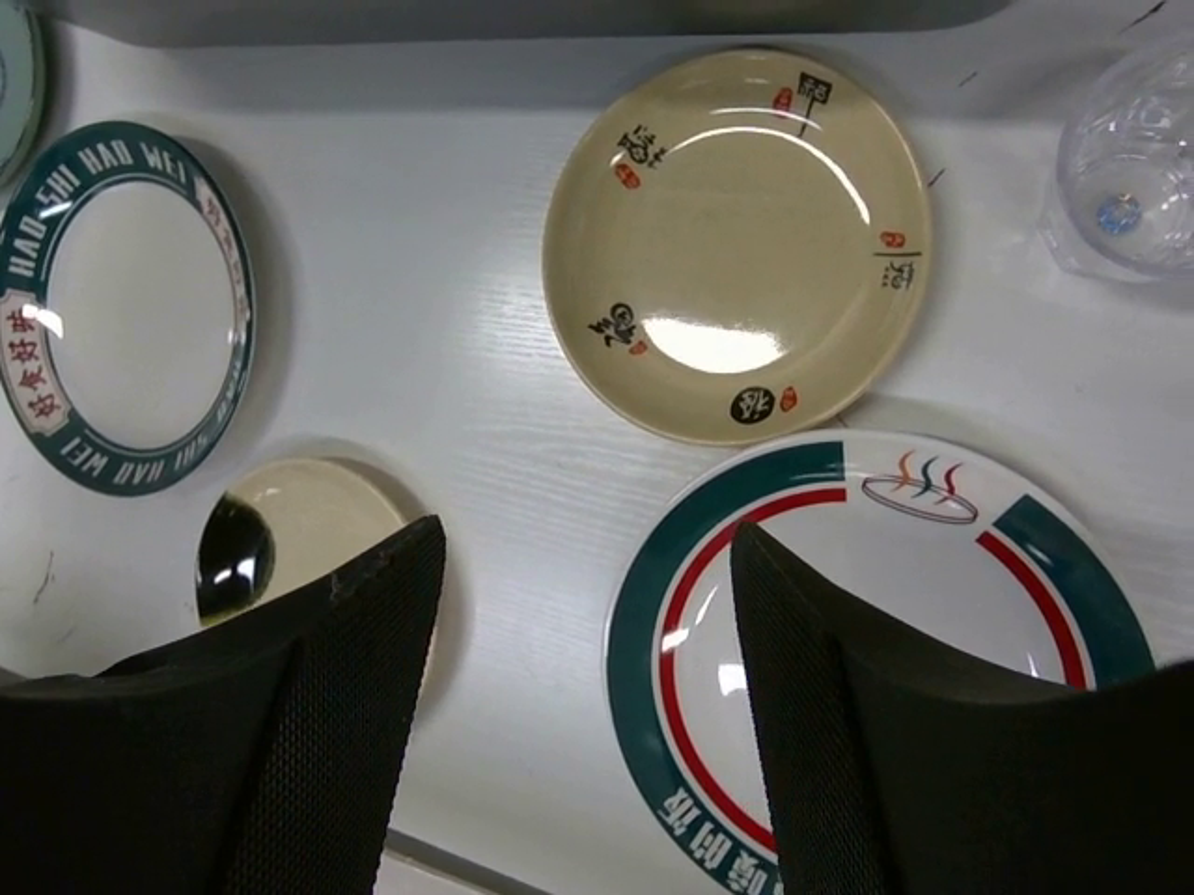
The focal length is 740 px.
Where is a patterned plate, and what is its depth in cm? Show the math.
Position in the image: (125, 280)
Edge pixels: (127, 123), (127, 495)
Size in pixels = 495 − 123 = 372 px
True size ≈ 19.9 cm
Depth = focal length × true size / size in pixels = 740 × 19.9 / 372 = 39.6 cm
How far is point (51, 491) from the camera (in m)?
0.452
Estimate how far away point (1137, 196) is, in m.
0.249
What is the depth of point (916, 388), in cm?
27.8
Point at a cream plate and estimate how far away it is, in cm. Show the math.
Position in the image: (735, 243)
Edge pixels: (551, 310), (921, 187)
Size in pixels = √((921 − 551)² + (310 − 187)²) = 390 px
True size ≈ 15.0 cm
Depth = focal length × true size / size in pixels = 740 × 15.0 / 390 = 28.5 cm
